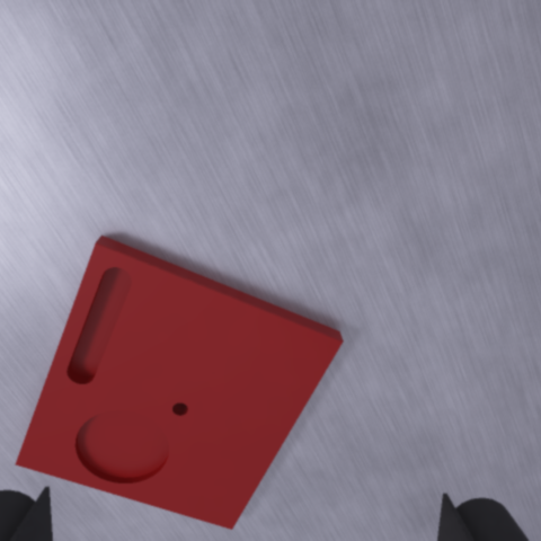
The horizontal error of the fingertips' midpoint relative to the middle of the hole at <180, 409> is 3 inches.
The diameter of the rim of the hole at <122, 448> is 2 inches.
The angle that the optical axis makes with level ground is 68°.
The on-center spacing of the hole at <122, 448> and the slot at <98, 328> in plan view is 3 inches.
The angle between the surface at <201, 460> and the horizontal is 0°.
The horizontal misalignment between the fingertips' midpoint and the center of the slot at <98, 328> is 3 inches.
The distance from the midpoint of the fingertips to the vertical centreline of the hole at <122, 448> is 5 inches.
